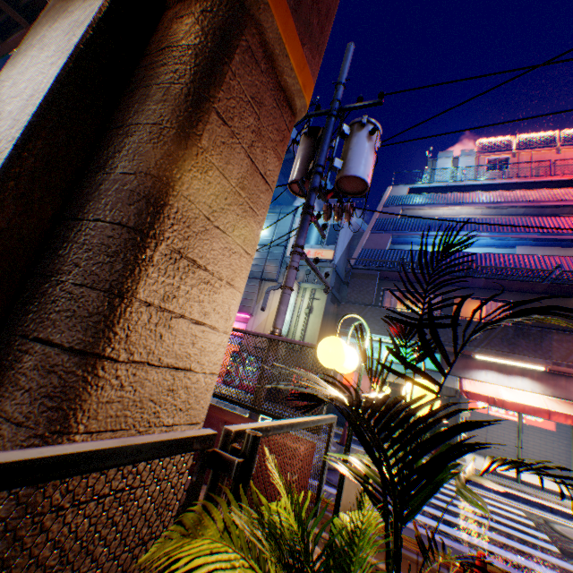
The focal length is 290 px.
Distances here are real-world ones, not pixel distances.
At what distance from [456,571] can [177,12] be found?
266 inches

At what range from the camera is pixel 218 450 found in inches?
57.0

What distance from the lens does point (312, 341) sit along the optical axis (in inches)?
661

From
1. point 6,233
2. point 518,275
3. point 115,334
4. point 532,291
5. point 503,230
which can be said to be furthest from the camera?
point 503,230

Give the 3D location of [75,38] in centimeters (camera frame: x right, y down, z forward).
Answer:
(-157, -184, 213)

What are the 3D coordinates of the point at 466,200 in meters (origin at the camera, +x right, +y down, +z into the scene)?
(11.08, -5.31, 17.59)

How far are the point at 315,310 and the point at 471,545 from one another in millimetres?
12945

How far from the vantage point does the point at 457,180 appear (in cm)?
2011

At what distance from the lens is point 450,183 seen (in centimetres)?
2027

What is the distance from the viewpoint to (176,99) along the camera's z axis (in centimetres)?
210

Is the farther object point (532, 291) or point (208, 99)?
point (532, 291)

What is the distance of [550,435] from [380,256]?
12551mm

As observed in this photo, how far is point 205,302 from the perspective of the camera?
7.75ft

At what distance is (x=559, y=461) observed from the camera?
46.4 feet

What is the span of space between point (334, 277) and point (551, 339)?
418 inches

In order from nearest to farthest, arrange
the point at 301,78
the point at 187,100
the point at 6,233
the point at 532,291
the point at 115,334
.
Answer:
1. the point at 115,334
2. the point at 6,233
3. the point at 187,100
4. the point at 301,78
5. the point at 532,291

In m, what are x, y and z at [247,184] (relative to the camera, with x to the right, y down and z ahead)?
(-0.37, -0.96, 2.70)

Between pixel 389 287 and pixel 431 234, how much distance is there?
398cm

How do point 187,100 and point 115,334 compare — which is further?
point 187,100

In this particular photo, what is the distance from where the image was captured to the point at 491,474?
409 inches

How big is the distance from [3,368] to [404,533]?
17.2 ft

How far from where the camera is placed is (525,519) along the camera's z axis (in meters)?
7.08
